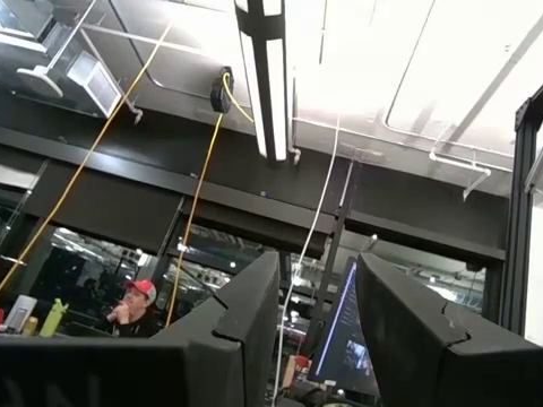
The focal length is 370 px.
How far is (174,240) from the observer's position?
3.086m

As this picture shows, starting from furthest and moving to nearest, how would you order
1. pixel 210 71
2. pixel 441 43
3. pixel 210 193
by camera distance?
pixel 210 193 → pixel 210 71 → pixel 441 43

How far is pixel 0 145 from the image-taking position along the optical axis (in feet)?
11.121

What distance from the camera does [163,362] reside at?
36 mm

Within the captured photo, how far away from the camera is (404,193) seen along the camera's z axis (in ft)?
10.325

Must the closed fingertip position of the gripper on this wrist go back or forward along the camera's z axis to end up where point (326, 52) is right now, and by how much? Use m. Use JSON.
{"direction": "forward", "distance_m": 2.162}

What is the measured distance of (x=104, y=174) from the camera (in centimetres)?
326.5

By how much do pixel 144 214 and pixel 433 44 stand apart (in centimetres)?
246.4

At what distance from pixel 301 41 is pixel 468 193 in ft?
6.461

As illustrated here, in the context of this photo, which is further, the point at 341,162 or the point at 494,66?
the point at 341,162

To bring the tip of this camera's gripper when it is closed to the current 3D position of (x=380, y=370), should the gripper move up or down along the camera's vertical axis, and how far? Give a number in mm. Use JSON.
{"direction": "down", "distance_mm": 19}

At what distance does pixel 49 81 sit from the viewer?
2958mm

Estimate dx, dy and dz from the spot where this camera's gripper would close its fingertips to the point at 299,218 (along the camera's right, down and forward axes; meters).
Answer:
(0.221, 0.108, 2.957)

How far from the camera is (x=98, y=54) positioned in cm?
301.6

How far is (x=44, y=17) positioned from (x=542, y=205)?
408.3cm

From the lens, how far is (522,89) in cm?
210.0

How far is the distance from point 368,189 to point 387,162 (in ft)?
0.936

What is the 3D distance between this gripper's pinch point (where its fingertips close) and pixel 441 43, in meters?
2.273

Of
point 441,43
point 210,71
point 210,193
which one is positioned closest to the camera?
point 441,43

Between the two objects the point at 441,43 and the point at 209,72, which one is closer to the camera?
the point at 441,43

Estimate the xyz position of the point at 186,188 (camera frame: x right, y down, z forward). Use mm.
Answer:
(-726, -130, 3163)

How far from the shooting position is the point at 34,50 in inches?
108.20

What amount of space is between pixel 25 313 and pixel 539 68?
11.599 ft

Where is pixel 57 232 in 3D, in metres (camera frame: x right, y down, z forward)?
(-1.807, 0.244, 3.142)

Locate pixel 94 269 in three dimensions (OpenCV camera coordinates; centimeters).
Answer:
(-144.0, 54.0, 302.3)

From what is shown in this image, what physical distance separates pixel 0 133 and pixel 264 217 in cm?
252.4

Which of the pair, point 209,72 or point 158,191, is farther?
point 158,191
